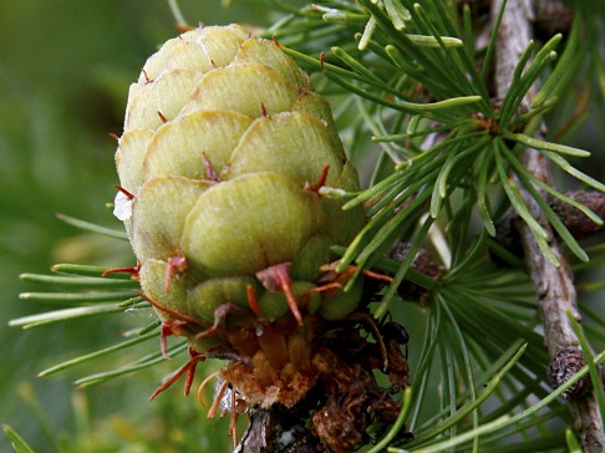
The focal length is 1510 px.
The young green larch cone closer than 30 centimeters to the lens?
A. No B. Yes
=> B
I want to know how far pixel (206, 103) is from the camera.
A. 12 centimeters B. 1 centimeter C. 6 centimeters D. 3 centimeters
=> A
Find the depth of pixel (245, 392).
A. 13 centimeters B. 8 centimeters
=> A
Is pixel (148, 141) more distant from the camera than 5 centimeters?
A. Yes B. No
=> A
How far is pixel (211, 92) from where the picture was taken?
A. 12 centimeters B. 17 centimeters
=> A
